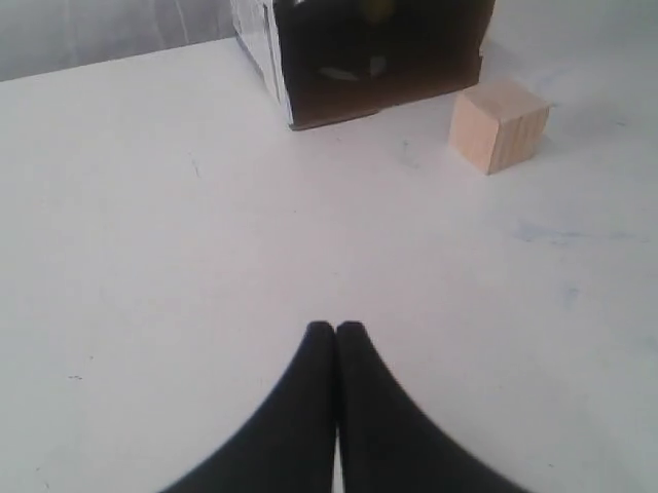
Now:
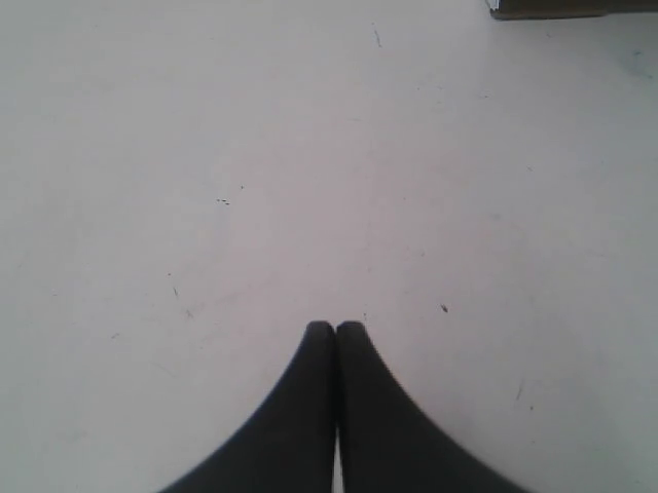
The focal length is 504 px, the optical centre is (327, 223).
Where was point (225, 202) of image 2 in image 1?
[77, 381]
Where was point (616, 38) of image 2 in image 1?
[388, 132]
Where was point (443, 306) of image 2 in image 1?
hidden
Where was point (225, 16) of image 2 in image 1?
[48, 170]
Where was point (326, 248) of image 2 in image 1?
[176, 402]
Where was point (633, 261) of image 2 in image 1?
[413, 344]
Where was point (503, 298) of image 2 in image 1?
hidden
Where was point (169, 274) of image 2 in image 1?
[36, 473]
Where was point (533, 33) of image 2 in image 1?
[325, 139]
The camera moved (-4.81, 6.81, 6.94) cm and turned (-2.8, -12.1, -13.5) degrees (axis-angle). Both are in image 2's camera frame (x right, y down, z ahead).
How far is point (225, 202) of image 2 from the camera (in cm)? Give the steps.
In image 1: (77, 381)
Lens distortion: small
Corrected for the turn = (77, 381) rotated by (2.8, 12.1, 13.5) degrees = (176, 298)
Parallax in y = 298 − 202 = 96 px
Pixels from centre = 298 − 223 = 75 px
Depth = (focal length × move down − pixels from centre × move ahead) ÷ parallax = (504 × 6.81 − 75 × 6.94) ÷ 96 = (3432.24 − 520.5) ÷ 96 = 2911.74 ÷ 96 = 30.3 cm
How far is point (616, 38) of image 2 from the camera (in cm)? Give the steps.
In image 1: (388, 132)
Lens distortion: small
Corrected for the turn = (388, 132) rotated by (2.8, 12.1, 13.5) degrees = (525, 132)
Parallax in y = 132 − 38 = 94 px
Pixels from centre = 132 − 223 = -91 px
Depth = (focal length × move down − pixels from centre × move ahead) ÷ parallax = (504 × 6.81 − (-91) × 6.94) ÷ 94 = (3432.24 − (-631.54)) ÷ 94 = 4063.78 ÷ 94 = 43.2 cm
